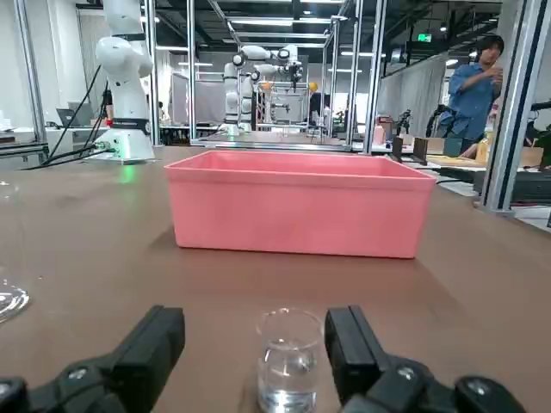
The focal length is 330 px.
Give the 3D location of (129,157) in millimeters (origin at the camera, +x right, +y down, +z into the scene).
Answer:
(-496, -177, 1108)

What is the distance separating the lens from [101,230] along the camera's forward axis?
47.0 centimetres

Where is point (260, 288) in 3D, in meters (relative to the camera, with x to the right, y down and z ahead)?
(-0.017, 0.077, 0.325)

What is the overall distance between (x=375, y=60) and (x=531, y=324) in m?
1.687

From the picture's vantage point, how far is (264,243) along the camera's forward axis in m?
0.408

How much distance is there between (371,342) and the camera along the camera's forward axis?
4.45 inches

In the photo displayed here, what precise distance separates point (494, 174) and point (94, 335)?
0.711m

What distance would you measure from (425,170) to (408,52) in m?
4.977

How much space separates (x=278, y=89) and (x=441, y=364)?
18.637ft

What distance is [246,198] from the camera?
1.277 ft

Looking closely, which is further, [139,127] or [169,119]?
[169,119]

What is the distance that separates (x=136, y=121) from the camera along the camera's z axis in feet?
3.670

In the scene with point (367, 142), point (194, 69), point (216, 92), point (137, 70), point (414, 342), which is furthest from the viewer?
point (216, 92)

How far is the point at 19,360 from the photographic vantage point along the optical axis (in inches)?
8.57

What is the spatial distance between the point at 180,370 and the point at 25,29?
84.35 inches

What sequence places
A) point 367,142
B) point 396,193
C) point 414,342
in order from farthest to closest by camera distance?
1. point 367,142
2. point 396,193
3. point 414,342

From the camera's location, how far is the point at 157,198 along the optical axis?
26.21 inches

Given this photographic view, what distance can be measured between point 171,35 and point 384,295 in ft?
19.857

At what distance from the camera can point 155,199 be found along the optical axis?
2.156 ft

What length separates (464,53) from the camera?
510.1cm

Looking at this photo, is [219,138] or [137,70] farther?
[219,138]

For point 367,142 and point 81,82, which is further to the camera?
point 81,82

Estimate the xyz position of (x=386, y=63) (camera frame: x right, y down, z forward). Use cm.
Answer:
(182.9, -247.0, 556.6)
